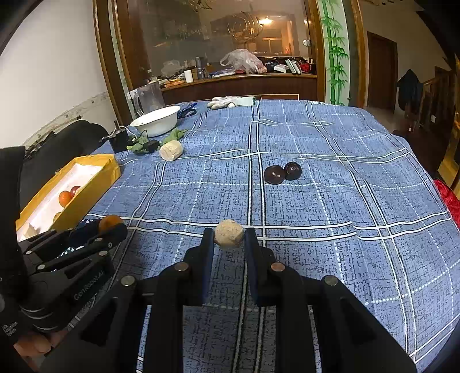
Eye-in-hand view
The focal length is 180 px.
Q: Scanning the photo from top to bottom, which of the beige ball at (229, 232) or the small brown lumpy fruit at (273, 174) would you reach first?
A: the small brown lumpy fruit
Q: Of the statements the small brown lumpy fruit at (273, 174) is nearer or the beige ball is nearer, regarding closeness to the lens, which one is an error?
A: the small brown lumpy fruit is nearer
